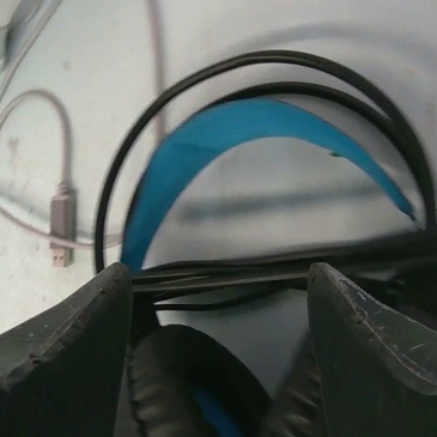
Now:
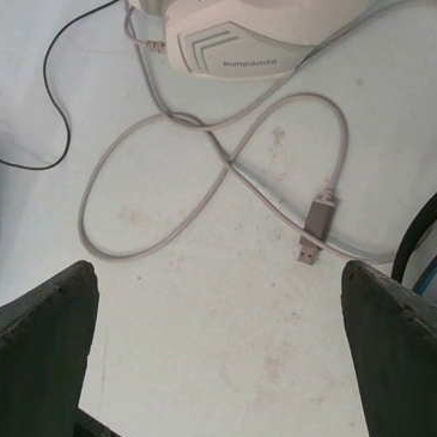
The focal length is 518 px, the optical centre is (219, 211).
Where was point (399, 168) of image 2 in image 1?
[117, 137]
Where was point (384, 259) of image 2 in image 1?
[120, 237]
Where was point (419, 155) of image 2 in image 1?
[131, 117]
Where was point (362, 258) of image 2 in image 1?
[106, 242]
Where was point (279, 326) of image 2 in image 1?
hidden
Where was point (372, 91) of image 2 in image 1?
[78, 69]
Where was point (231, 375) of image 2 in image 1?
hidden
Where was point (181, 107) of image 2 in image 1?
out of view
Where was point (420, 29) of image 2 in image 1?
out of view
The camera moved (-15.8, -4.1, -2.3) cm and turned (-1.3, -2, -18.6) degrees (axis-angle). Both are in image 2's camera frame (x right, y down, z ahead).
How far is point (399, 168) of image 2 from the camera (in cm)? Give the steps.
In image 1: (117, 137)
Lens distortion: small
Corrected for the turn = (117, 137) rotated by (1.3, 2, 18.6) degrees = (166, 100)
Disparity in x = 166 − 399 = -233 px
Pixels from centre = 166 − 219 = -53 px
Depth = (focal length × move right − pixels from centre × move ahead) / disparity = (518 × (-15.8) − (-53) × (-2.3)) / (-233) = (-8184.4 − 121.9) / (-233) = -8306.3 / (-233) = 35.6 cm
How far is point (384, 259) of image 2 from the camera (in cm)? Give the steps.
In image 1: (120, 237)
Lens distortion: small
Corrected for the turn = (120, 237) rotated by (1.3, 2, 18.6) degrees = (137, 195)
Disparity in x = 137 − 384 = -247 px
Pixels from centre = 137 − 219 = -82 px
Depth = (focal length × move right − pixels from centre × move ahead) / disparity = (518 × (-15.8) − (-82) × (-2.3)) / (-247) = (-8184.4 − 188.6) / (-247) = -8373 / (-247) = 33.9 cm
